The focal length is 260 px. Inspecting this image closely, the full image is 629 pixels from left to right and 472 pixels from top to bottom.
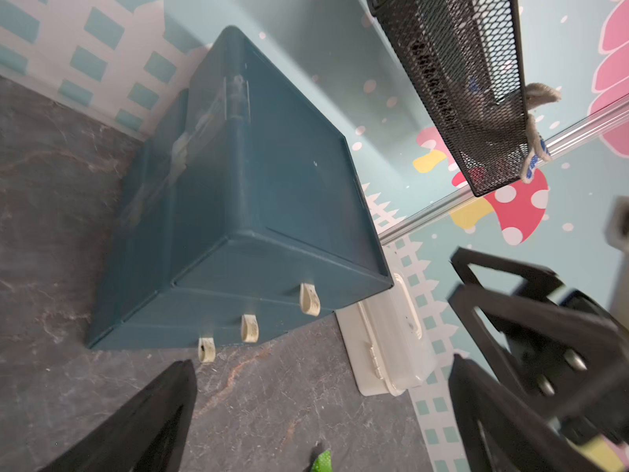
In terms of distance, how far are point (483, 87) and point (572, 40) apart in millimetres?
379

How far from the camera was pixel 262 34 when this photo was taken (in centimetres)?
33.6

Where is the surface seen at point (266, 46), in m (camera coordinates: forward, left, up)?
(0.348, 0.064, 0.238)

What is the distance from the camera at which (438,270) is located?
0.768m

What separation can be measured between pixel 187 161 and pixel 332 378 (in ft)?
1.380

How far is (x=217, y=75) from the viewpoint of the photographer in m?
0.207

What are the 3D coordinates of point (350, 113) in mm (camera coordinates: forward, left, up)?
(467, -66, 207)

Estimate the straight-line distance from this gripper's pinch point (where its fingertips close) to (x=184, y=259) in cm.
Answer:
10.6

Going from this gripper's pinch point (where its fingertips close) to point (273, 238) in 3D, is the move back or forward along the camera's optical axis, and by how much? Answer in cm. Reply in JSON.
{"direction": "forward", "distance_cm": 5.1}

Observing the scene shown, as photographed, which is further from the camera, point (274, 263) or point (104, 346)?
point (104, 346)

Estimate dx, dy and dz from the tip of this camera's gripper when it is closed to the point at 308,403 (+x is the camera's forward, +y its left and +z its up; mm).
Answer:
(313, 10, -191)

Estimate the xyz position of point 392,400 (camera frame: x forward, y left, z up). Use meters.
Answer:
(0.597, -0.175, -0.343)

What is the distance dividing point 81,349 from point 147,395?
0.233m

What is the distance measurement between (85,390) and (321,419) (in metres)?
0.313

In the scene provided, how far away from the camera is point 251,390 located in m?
0.347

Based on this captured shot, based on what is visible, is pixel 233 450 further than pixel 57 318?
Yes

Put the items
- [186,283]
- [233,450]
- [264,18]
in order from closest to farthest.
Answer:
[186,283] < [233,450] < [264,18]

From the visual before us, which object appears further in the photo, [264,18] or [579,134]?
[579,134]

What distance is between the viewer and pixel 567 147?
0.631 m

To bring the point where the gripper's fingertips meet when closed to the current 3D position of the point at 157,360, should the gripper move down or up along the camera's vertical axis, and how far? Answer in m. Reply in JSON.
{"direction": "down", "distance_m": 0.073}

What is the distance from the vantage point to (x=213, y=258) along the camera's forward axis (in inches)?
5.84

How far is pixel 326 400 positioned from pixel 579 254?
24.84 inches

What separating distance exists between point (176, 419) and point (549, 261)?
2.616 feet

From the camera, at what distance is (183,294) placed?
0.179 m

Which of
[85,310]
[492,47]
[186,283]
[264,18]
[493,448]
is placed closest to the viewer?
[493,448]

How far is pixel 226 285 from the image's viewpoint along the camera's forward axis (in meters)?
0.183

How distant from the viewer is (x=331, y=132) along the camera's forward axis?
31.8 centimetres
